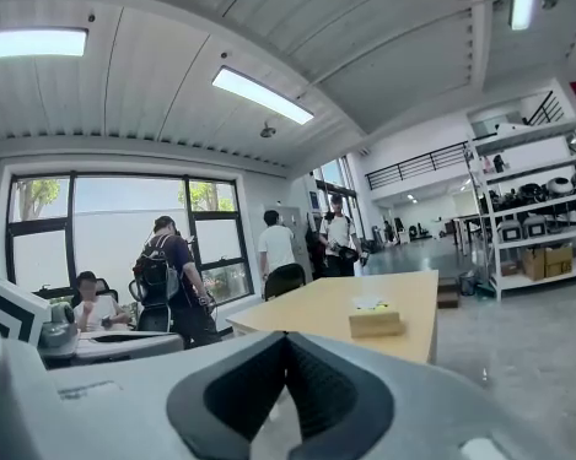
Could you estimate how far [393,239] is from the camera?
188.03 inches

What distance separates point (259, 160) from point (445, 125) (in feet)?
14.858

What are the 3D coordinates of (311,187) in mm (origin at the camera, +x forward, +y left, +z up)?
(4601, -587, 1087)

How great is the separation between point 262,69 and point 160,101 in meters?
1.097

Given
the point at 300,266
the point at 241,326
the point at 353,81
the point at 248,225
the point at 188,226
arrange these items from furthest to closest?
the point at 248,225, the point at 188,226, the point at 353,81, the point at 300,266, the point at 241,326

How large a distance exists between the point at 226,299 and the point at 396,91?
156.32 inches

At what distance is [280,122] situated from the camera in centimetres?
239.6

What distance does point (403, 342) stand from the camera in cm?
41.7

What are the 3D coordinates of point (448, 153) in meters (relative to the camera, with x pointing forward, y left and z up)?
(3.511, -3.892, 1.898)

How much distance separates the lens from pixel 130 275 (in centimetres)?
193.2

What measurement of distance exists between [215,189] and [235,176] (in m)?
0.413

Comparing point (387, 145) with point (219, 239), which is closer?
point (219, 239)

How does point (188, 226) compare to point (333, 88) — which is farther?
point (188, 226)

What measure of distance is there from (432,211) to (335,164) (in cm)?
310.9

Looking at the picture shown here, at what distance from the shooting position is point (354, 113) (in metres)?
2.402

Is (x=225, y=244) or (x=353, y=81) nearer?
(x=353, y=81)

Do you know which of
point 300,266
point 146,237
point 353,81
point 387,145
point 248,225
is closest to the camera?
point 300,266

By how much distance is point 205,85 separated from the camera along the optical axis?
59.78 inches

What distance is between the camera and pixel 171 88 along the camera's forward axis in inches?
55.73

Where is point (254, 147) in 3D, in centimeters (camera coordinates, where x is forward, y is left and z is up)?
(292.9, 54.8, 137.0)

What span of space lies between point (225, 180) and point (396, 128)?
2.970 metres

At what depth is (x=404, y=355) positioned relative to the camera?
0.362 meters

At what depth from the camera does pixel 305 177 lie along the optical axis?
14.824ft
